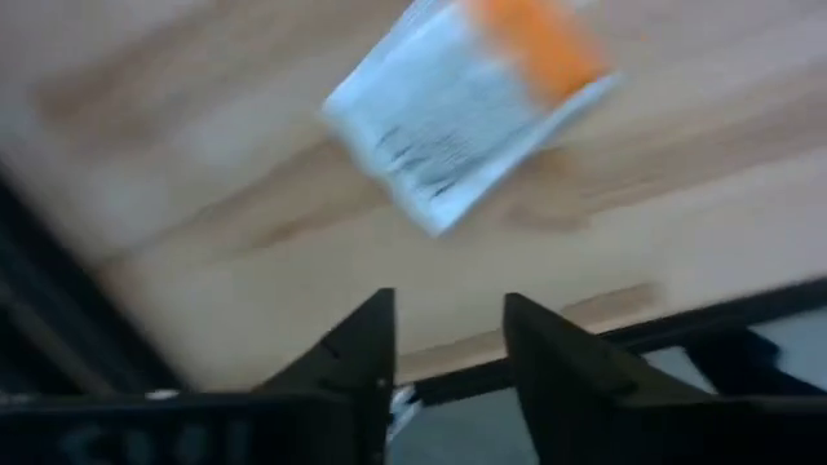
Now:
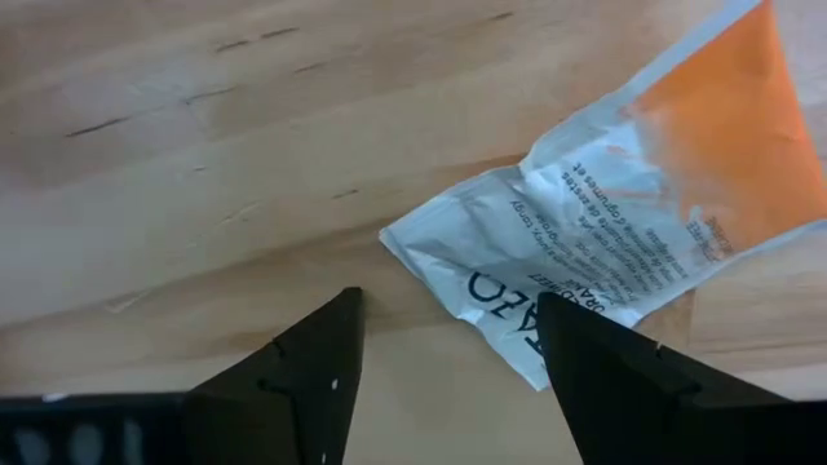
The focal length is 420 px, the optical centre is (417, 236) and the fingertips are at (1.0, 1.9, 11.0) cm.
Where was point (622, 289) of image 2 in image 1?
[479, 145]
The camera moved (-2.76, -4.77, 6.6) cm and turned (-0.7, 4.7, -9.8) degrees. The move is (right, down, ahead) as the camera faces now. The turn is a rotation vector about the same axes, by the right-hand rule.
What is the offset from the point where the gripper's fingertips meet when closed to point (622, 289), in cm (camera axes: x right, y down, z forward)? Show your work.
In image 1: (479, 145)
Lens distortion: small
Without the rotation = (479, 145) rotated by (0.7, -4.7, 9.8) degrees = (459, 149)
Parallax in x = 459 - 622 = -163 px
Pixels from centre = 459 - 417 = 42 px
Depth = (focal length * move right - pixels from centre * move ahead) / parallax = (420 * (-2.76) - 42 * 6.6) / (-163) = (-1159.2 - 277.2) / (-163) = -1436.4 / (-163) = 8.8 cm
Right of the camera = (x - centre x) * depth / focal length = (622 - 417) * 8.8 / 420 = 4.3 cm
Down from the camera = (y - centre y) * depth / focal length = (289 - 236) * 8.8 / 420 = 1.1 cm
From the fingertips = (right, down, depth) - fingertips = (4.3, 1.1, 8.8) - (1.0, 1.9, 11.0) = (3.3, -0.8, -2.2) cm
If I closed now, would that point be between the fingertips? maybe
